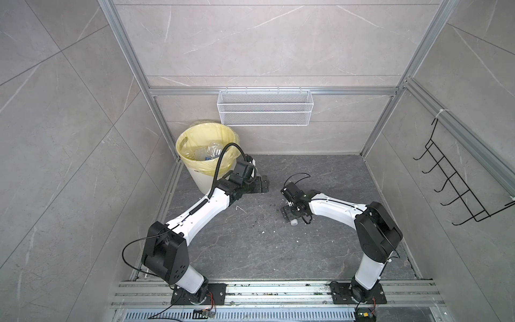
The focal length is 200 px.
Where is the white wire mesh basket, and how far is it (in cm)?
(246, 102), 99.9 cm
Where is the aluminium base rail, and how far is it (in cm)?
(132, 302), 73.4 cm
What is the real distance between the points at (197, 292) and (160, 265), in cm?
26.7
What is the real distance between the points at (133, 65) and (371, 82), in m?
1.061
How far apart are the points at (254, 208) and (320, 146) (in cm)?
58.1
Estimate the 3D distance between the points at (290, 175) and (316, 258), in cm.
46.0
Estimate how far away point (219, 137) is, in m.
1.007
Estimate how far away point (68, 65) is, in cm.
57.1
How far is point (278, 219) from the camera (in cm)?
95.3
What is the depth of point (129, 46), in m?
0.788
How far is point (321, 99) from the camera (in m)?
0.995
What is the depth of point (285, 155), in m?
1.233
